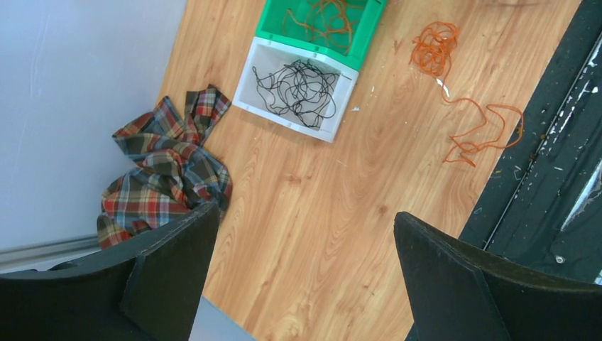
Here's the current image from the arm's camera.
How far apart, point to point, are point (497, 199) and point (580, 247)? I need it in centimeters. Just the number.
10.6

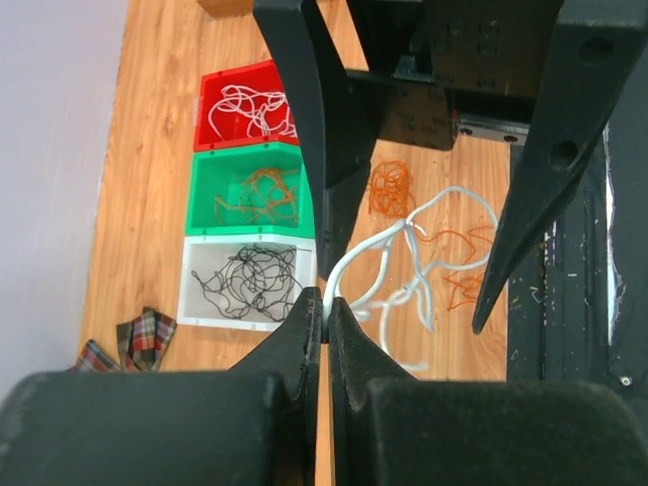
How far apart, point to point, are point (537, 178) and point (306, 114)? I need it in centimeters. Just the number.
8.5

